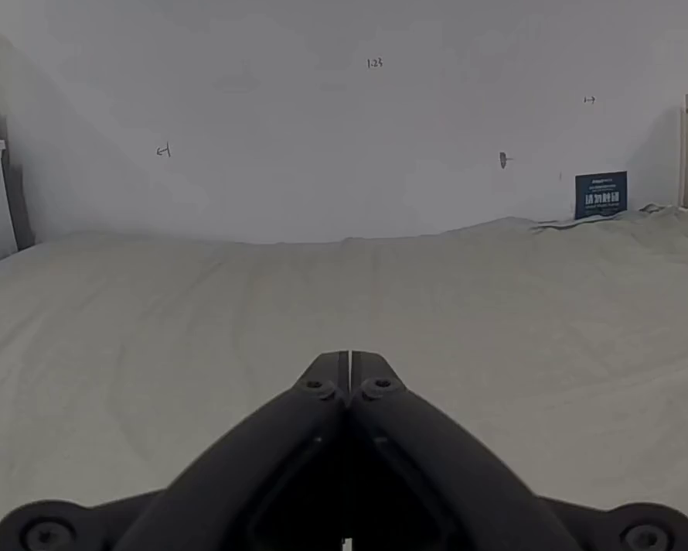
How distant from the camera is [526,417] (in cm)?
46.5

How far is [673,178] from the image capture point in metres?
1.078

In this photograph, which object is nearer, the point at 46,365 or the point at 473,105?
the point at 46,365

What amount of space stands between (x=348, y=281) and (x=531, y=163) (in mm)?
639

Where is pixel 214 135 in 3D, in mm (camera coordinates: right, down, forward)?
(-372, -385, 1163)

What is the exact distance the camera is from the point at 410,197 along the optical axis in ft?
3.858

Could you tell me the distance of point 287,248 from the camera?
1098 mm

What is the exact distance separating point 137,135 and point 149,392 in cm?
93.2

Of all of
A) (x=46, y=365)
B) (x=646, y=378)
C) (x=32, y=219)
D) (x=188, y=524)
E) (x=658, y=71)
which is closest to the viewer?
(x=188, y=524)

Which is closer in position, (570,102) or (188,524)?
(188,524)

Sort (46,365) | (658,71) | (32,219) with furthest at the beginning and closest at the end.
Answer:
(32,219) → (658,71) → (46,365)

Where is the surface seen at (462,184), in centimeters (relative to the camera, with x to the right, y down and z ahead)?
(32.6, -24.0, 115.0)

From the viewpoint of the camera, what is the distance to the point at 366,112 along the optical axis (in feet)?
3.614

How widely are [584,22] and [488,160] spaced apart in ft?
1.615

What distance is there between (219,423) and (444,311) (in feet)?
1.308

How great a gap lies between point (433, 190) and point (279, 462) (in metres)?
1.146

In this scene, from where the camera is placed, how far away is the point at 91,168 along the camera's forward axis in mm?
1242

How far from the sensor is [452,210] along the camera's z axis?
1.178m

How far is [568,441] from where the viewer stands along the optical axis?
1.371 ft

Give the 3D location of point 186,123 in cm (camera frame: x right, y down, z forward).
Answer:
(-46.0, -42.2, 115.8)

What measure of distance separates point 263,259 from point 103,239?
56.9cm

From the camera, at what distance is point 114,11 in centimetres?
104.4

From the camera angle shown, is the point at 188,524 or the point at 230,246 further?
the point at 230,246
